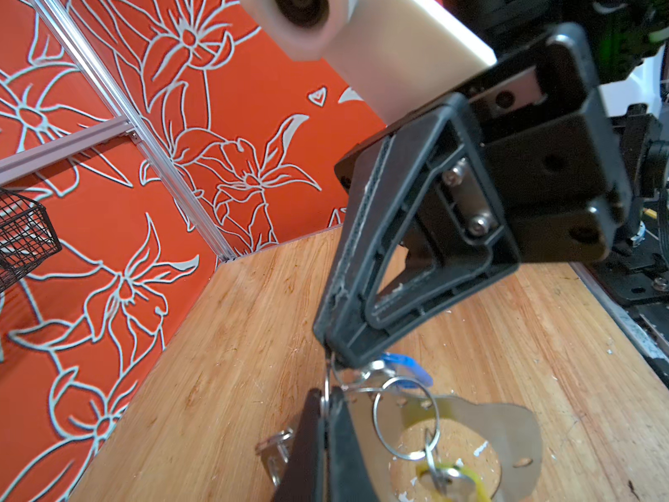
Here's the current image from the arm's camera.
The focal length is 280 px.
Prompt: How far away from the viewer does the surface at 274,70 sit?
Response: The range from the camera to the surface at 274,70 is 57.1cm.

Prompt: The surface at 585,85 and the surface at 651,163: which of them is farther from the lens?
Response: Between the surface at 585,85 and the surface at 651,163, the more distant from the lens is the surface at 651,163.

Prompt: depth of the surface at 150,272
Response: Measured from the camera, the surface at 150,272 is 63.2cm away.

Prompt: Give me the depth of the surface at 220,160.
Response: The depth of the surface at 220,160 is 69.8cm.

